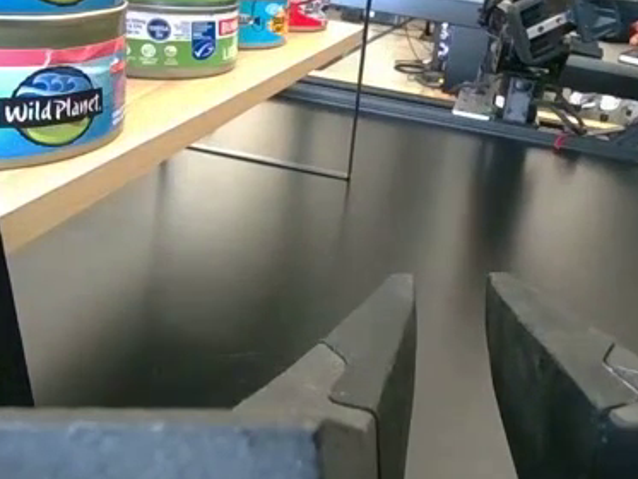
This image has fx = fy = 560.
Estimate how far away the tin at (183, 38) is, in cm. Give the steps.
Physical size ~ 3.2 cm
Edges: (183, 9), (183, 77)
Size in the image = 77 - 9 = 68 px
Distance from the camera = focal length * physical size / size in the image = 560 * 3.2 / 68 = 26.4 cm
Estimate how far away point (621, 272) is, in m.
0.48
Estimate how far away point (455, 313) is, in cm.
39.5
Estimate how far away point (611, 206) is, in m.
0.61
